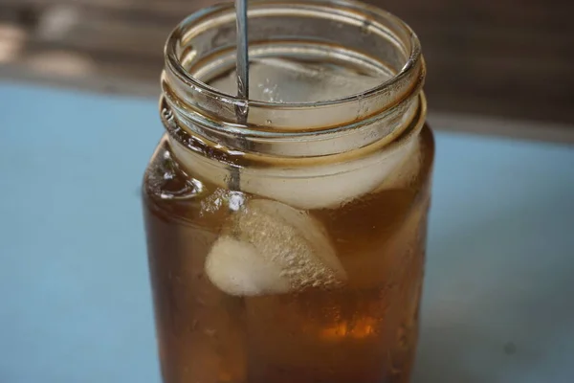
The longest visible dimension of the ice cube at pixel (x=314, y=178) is 6 centimetres.
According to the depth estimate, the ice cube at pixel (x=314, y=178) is 29 centimetres from the camera.
